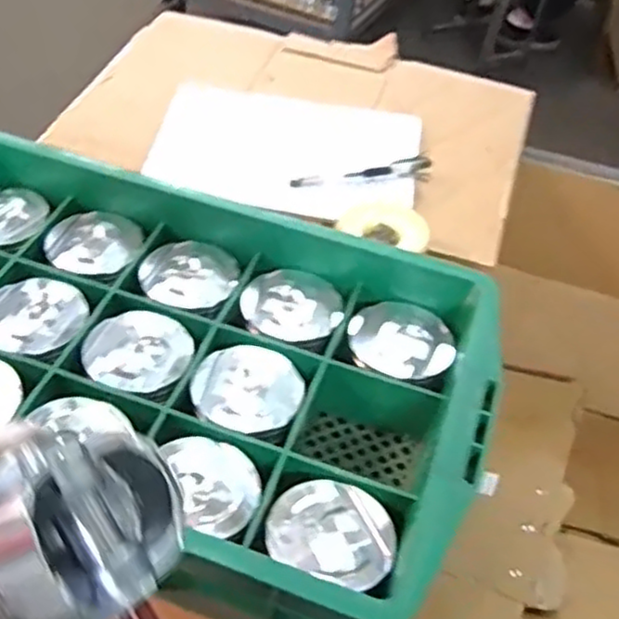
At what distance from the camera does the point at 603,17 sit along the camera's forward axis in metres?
2.656

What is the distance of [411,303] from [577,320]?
1.607 ft

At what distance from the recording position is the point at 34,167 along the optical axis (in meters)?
0.659

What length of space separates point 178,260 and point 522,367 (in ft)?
2.047

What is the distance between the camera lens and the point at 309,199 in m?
0.807

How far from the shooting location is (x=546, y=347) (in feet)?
3.447

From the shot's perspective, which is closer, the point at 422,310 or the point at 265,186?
the point at 422,310

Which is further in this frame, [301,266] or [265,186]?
[265,186]

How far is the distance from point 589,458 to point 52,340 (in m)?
0.722

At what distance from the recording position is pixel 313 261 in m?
0.639

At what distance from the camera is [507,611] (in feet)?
2.361

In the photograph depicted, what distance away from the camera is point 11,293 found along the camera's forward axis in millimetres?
577

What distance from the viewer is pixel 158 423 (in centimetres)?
49.8

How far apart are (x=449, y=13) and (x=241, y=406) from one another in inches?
94.90

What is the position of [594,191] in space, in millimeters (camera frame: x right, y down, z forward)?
(342, -136, 936)

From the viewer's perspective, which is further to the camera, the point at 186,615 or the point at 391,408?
the point at 391,408

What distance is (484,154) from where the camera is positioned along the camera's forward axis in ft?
2.989

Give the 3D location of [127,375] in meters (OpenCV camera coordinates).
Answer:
(-0.139, 0.051, 0.532)

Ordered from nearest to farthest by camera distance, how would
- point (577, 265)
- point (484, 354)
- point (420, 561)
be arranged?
1. point (420, 561)
2. point (484, 354)
3. point (577, 265)

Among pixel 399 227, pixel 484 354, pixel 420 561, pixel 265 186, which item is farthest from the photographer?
pixel 265 186

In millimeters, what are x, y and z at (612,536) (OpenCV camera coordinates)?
(364, 278, 869)

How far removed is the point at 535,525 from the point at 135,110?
68.8 centimetres

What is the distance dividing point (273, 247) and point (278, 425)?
0.185 m
